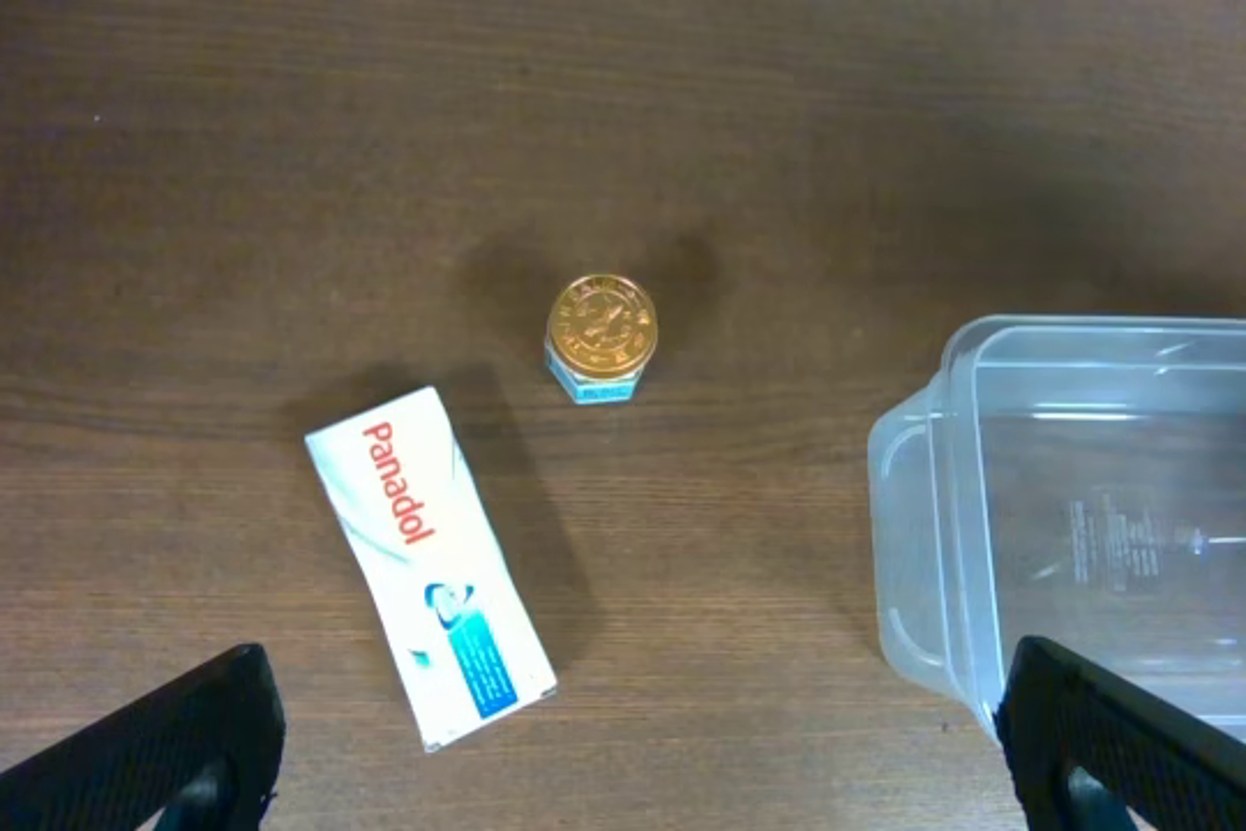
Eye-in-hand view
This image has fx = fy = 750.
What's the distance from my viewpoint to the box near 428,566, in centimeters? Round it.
26cm.
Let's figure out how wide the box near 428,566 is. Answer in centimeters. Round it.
5cm or so.
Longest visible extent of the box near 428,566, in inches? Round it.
Around 5in, longest side.
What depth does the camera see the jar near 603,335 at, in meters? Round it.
Close to 0.27m.
